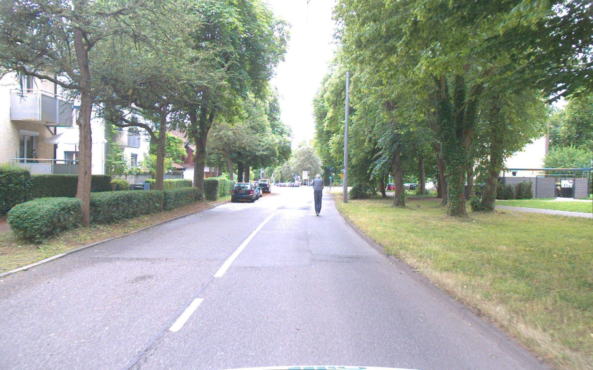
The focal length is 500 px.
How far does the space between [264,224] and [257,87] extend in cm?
1832

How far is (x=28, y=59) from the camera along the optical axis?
45.4ft

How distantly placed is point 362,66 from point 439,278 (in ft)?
18.5

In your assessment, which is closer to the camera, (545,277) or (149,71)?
(545,277)

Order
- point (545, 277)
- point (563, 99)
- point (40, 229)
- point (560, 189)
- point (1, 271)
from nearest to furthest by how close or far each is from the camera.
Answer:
point (563, 99) → point (545, 277) → point (1, 271) → point (40, 229) → point (560, 189)

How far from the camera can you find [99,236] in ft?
41.7

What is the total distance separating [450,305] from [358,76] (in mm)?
26864

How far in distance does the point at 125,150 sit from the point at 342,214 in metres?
20.7

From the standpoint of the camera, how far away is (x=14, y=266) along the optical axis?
8.72 metres

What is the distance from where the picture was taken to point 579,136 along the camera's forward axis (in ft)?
248

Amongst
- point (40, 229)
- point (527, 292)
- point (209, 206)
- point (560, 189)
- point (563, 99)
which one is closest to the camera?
point (527, 292)

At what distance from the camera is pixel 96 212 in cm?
1439

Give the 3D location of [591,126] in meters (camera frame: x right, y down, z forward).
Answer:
(43.72, -7.91, 75.04)

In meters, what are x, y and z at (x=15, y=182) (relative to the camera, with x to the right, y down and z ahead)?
(-9.58, 0.03, 16.75)

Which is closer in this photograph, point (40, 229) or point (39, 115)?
point (40, 229)

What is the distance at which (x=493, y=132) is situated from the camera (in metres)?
22.4

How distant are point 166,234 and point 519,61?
10.8m

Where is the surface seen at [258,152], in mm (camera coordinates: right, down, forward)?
(-4969, -3246, 57013)

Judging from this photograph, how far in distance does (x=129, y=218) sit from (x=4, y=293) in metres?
10.4

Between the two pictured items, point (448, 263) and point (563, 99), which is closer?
point (563, 99)

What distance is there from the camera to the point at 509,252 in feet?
36.1

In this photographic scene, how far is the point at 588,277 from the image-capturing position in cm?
797

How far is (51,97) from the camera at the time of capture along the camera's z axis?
25.9 metres
